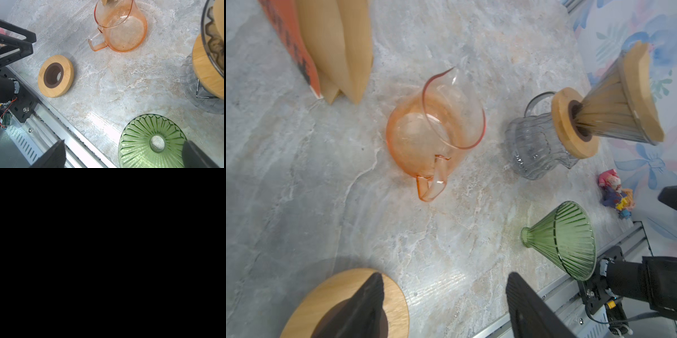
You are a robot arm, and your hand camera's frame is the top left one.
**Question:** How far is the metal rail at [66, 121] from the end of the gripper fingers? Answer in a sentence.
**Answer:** From the end effector fingertips to the metal rail at [66, 121] it is 271 mm.

